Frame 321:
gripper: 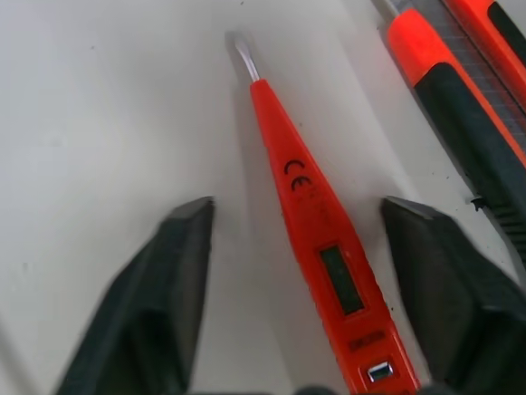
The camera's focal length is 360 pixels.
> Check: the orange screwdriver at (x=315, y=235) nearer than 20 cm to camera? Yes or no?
Yes.
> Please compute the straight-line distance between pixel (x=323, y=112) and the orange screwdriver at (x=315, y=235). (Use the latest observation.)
3.9 cm.
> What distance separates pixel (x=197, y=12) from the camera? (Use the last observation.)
11.2 cm.
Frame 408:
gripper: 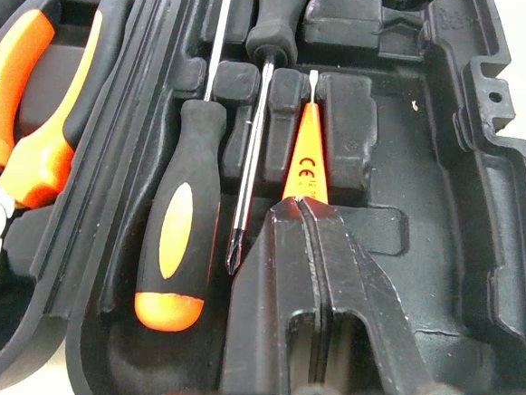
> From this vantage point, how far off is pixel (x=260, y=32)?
15.3 cm.
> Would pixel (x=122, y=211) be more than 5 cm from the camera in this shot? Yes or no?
Yes.
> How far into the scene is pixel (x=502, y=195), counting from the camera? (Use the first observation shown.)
9.4 cm.
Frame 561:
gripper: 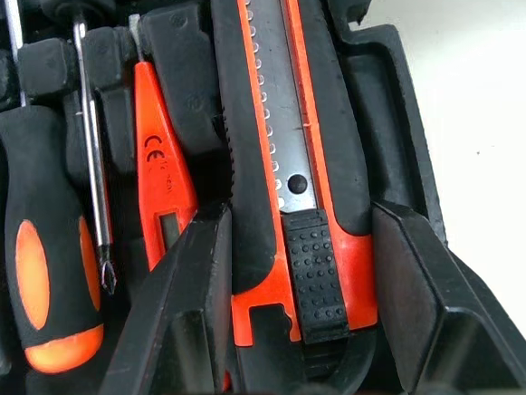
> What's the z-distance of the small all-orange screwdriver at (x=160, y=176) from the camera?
10.9 cm.
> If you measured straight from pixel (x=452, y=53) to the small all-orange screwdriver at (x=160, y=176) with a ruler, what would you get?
11.2 cm.
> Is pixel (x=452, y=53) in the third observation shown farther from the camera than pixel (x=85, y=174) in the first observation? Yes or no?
Yes.
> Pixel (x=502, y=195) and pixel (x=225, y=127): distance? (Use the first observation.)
7.9 cm.
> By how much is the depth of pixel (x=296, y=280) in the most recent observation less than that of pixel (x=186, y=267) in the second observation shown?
2.1 cm.
